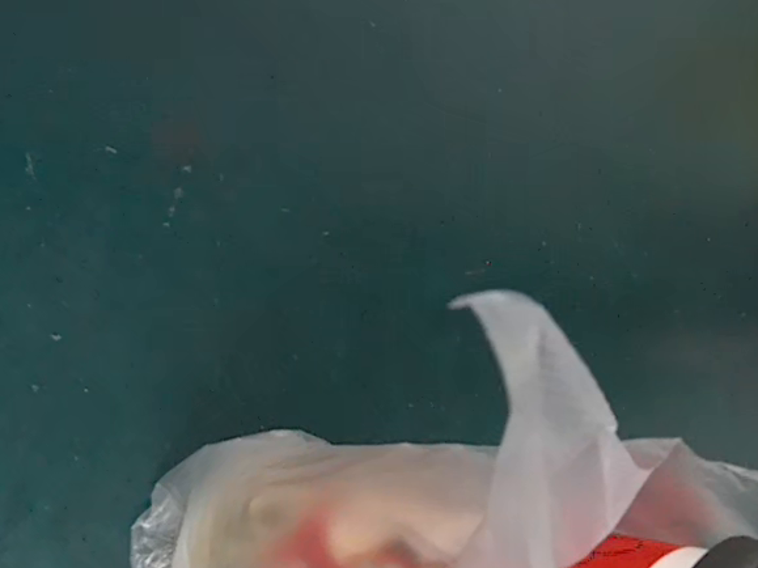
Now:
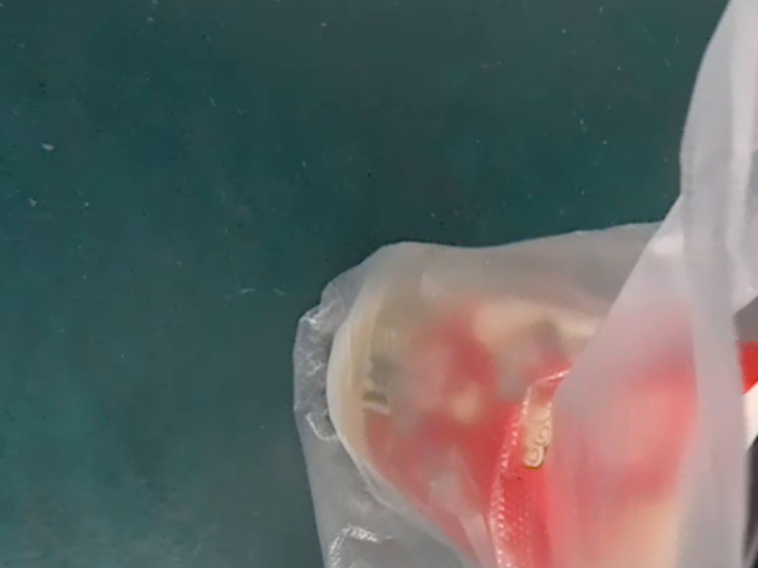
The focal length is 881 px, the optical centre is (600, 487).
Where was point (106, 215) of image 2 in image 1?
[103, 400]
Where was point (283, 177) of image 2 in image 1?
[274, 369]
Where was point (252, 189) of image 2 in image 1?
[243, 379]
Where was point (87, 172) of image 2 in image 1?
[89, 361]
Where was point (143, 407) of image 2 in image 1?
out of view
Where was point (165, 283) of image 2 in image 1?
[152, 464]
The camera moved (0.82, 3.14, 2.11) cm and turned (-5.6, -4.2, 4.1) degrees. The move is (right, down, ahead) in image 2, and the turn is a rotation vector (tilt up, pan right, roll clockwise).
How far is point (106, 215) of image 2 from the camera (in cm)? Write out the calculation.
Match in image 1: (103, 400)
Lens distortion: small, but non-square pixels can throw off triangulation
Estimated depth ≈ 24.7 cm
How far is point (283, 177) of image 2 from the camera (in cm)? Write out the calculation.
Match in image 1: (274, 369)
Lens distortion: small, but non-square pixels can throw off triangulation
Estimated depth ≈ 27.1 cm
